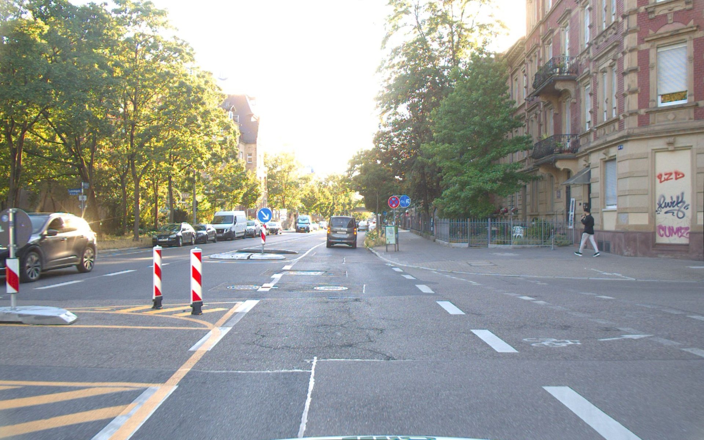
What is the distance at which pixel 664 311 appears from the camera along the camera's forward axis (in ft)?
32.2

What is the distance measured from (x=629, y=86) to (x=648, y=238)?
5452 millimetres

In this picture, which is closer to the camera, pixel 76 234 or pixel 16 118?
pixel 76 234

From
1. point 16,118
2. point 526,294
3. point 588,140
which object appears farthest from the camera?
point 16,118

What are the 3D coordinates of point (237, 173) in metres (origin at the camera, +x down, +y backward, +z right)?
(-3.95, -57.02, -11.57)

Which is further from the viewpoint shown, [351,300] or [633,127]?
[633,127]

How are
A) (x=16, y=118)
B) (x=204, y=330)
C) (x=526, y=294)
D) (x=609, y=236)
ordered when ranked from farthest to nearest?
(x=16, y=118) → (x=609, y=236) → (x=526, y=294) → (x=204, y=330)

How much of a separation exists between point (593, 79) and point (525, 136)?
735 cm

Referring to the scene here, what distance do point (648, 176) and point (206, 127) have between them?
29906 millimetres

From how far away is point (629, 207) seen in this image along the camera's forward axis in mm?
22143

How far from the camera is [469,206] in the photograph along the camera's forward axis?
36831mm

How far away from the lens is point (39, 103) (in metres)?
26.5

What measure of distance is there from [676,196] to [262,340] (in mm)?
18527

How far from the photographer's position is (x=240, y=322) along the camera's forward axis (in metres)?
8.90

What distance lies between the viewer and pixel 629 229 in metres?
22.0

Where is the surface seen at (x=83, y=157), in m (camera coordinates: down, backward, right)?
(-3.83, -40.36, -18.73)

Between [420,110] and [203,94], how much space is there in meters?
18.2

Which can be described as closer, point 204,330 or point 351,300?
point 204,330

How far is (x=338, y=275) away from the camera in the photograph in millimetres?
16817

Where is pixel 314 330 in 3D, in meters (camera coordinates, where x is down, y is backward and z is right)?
(1.52, -8.24, -0.60)

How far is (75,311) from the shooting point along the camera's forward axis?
997cm

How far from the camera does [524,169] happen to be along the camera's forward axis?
37920mm

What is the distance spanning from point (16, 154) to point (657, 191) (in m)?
30.5
